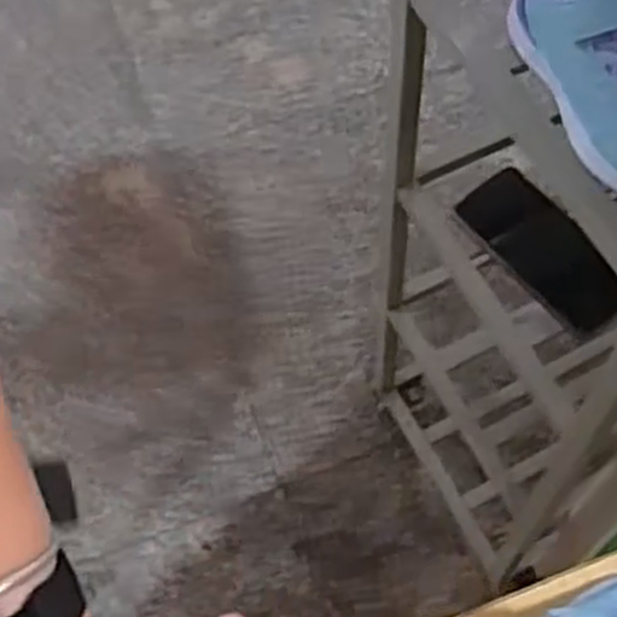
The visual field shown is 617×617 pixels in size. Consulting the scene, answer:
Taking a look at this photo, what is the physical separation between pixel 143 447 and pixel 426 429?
410 mm

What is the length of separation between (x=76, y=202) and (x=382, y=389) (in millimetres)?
613

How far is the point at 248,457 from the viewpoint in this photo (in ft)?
4.494

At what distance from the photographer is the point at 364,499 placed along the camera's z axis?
1.331m

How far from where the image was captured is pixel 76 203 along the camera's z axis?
156.8 centimetres

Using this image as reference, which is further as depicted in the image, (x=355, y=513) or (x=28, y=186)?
(x=28, y=186)

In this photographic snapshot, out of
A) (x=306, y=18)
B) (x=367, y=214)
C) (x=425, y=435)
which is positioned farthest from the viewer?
(x=306, y=18)

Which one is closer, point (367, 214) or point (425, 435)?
point (425, 435)

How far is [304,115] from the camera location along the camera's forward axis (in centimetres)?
162.2

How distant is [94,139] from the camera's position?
1641 mm

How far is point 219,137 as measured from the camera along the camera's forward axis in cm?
163.7

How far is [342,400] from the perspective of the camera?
139.1cm

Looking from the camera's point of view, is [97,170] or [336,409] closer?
[336,409]

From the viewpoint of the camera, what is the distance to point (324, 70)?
168.6cm

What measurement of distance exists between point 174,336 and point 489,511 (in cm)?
53.6

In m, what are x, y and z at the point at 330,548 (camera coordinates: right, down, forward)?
(0.031, 0.325, 1.313)

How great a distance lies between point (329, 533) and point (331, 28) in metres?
0.920

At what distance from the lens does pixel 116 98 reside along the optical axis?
172.4 centimetres

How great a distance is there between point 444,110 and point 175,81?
485 mm

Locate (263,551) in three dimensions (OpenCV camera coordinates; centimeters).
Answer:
(-5.9, 32.8, 131.7)

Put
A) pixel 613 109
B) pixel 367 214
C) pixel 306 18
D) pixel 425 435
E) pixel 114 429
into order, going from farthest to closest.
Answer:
pixel 306 18 > pixel 367 214 > pixel 114 429 > pixel 425 435 > pixel 613 109

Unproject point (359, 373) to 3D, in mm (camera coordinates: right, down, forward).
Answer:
(76, 96, 1406)

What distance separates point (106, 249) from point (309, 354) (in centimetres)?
39.3
